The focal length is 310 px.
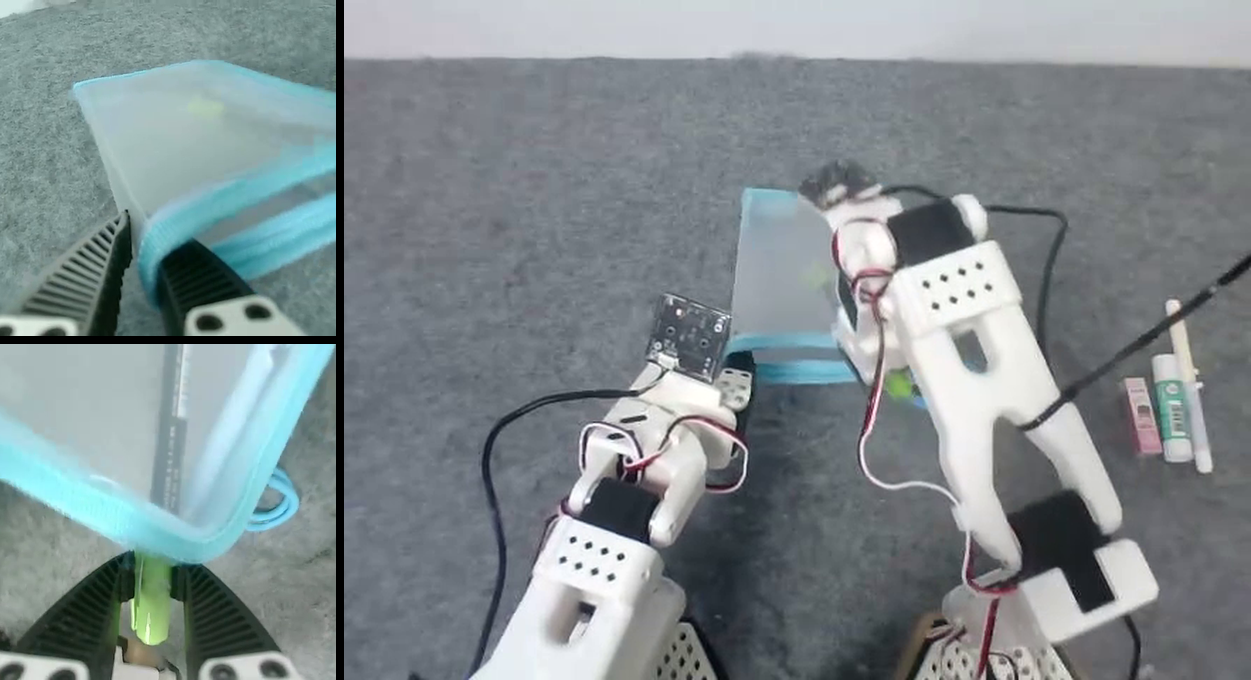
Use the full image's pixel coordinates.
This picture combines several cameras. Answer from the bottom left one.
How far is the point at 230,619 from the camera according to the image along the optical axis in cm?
9.3

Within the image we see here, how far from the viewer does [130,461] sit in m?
0.200

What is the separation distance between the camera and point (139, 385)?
7.50 inches

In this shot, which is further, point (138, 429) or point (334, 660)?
point (334, 660)

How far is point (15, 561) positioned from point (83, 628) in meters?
0.180

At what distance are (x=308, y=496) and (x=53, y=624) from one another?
0.604 feet

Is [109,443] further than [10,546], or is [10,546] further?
[10,546]

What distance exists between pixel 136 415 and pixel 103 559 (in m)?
0.109

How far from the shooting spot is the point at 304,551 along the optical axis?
9.11 inches

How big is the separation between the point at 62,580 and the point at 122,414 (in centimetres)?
13.7

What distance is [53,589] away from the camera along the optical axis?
25.2 cm

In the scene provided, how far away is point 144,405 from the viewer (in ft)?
0.633

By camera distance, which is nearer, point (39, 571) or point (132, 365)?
point (132, 365)

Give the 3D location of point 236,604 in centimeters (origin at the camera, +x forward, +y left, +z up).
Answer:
(9.9, -2.2, -2.9)

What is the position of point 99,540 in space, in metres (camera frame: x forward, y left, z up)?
(0.234, 0.051, -0.021)

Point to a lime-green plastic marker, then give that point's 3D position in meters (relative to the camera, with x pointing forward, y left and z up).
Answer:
(152, 613), at (0.134, 0.007, -0.043)

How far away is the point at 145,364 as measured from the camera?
18.7cm

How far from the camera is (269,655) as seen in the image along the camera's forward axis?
77mm
